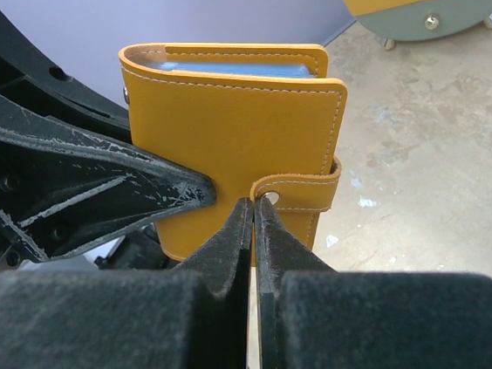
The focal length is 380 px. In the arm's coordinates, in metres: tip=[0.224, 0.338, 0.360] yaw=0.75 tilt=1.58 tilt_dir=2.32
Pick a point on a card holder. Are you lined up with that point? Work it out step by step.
Card holder: pixel (246, 128)
Where the gripper would land if lowered vertically: (421, 367)
Error right in the image ~ 0.012 m (measured in the arm's xy plane; from this camera angle, the point appears left of the landing spot)
Error up in the image ~ 0.012 m
Image right, in the arm's axes = (cos(yaw), sin(yaw)) = (cos(0.75), sin(0.75)) = (0.732, 0.682)
Image up, in the arm's axes = (-sin(yaw), cos(yaw)) = (-0.682, 0.732)
Move = error right * image right + error up * image up = 0.012 * (0.732, 0.682) + 0.012 * (-0.682, 0.732) = (0.001, 0.017) m
New position = tip + move = (0.224, 0.338) + (0.001, 0.017) = (0.225, 0.355) m
Length of the move = sqrt(0.001**2 + 0.017**2) = 0.017 m
Lined up (within 0.02 m)? 0.017 < 0.02, so yes
